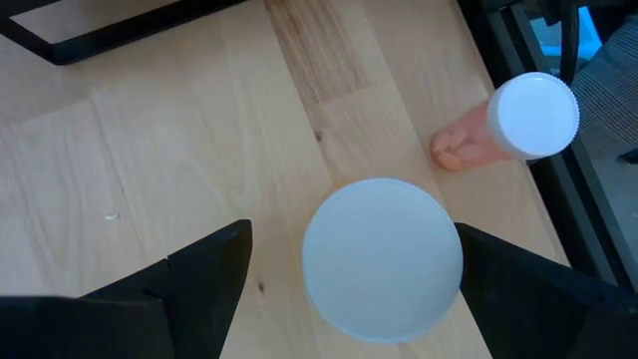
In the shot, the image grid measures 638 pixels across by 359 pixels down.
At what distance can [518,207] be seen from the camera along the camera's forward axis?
0.524 ft

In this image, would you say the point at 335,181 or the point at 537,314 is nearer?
the point at 537,314

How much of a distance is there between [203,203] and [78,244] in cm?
6.1

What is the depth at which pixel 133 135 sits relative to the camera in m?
0.153

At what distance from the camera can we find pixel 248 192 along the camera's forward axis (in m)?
0.153

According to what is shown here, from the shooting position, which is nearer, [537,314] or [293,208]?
[537,314]

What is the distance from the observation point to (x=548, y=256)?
0.522ft

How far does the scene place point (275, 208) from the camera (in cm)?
15.3

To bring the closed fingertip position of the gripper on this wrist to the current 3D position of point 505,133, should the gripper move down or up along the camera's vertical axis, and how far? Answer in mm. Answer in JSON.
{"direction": "up", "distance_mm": 34}

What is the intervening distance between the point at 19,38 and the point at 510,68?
8.71 inches

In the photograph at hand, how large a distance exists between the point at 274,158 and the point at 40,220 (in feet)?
0.369

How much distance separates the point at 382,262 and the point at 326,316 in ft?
0.067

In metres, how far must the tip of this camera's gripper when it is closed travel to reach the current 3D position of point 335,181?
0.050

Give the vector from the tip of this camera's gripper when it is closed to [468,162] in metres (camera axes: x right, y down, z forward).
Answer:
(0.052, -0.028, 0.027)

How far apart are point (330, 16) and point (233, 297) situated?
0.458 ft

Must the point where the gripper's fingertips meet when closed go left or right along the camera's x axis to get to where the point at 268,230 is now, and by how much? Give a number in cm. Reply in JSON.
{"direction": "left", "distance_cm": 3.5}

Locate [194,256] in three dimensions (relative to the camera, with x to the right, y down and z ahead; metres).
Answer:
(-0.030, 0.017, 0.076)

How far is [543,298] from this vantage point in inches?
2.63

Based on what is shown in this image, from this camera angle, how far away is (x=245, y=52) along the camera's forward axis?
0.520 feet

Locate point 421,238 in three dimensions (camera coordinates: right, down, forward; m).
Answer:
(0.027, 0.015, 0.087)

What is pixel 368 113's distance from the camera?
159 mm

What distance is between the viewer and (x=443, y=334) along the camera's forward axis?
15.3 cm

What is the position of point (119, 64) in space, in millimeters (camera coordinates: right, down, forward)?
(-99, -58, 155)

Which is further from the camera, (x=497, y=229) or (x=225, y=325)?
(x=497, y=229)

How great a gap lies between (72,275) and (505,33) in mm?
240
